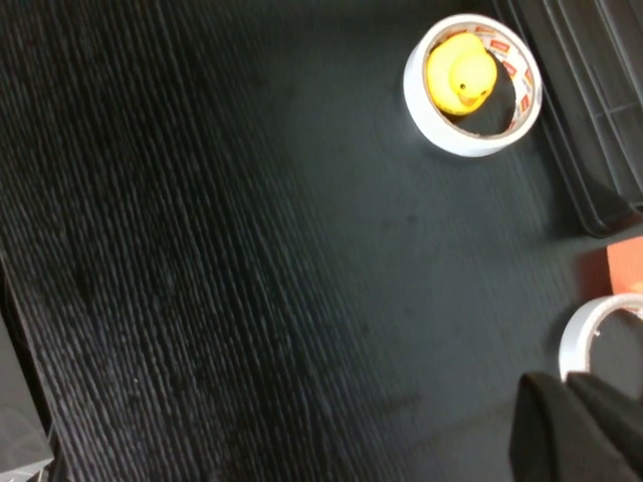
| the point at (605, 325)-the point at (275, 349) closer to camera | point at (275, 349) |
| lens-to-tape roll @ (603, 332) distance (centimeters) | 42 |
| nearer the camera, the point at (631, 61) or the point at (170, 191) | point at (170, 191) |
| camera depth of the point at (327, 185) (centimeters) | 38 |
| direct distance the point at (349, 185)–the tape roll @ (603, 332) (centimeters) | 20 |
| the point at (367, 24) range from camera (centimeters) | 41 |
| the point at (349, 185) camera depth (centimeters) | 39 |
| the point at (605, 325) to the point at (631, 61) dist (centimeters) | 19 |
